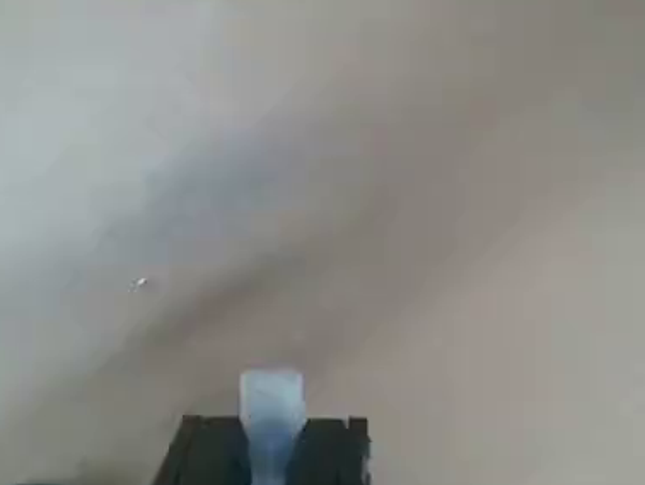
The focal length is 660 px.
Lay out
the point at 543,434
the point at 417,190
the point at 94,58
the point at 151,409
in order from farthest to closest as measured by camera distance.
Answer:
the point at 543,434 > the point at 417,190 > the point at 151,409 > the point at 94,58

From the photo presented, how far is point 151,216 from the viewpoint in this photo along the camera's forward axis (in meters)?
0.406

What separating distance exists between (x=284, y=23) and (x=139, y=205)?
0.146 meters

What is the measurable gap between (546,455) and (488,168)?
22.3 cm

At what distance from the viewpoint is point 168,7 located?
39.7 cm

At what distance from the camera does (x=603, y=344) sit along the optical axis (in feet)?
1.656

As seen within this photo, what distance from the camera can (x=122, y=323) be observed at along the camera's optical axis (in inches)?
16.01

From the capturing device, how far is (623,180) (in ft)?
1.625

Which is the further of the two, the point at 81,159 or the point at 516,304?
the point at 516,304

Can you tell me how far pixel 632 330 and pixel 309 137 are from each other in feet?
0.963

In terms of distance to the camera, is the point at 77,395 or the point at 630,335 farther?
the point at 630,335

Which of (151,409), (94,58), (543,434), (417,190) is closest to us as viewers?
(94,58)

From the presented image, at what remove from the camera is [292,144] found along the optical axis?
425 millimetres

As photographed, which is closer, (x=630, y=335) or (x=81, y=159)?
(x=81, y=159)

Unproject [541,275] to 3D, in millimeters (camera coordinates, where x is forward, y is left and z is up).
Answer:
(484, -160, -24)

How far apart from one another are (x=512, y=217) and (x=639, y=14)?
0.178 metres

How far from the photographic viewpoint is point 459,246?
46.4 cm

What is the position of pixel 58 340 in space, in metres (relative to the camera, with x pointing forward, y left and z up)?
(0.398, 0.160, -0.060)

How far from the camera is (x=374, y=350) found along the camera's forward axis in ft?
1.490

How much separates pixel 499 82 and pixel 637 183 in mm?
138

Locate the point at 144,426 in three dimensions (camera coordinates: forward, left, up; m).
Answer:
(0.416, 0.113, -0.117)

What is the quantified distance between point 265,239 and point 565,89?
0.242 m

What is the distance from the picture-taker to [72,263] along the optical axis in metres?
0.396
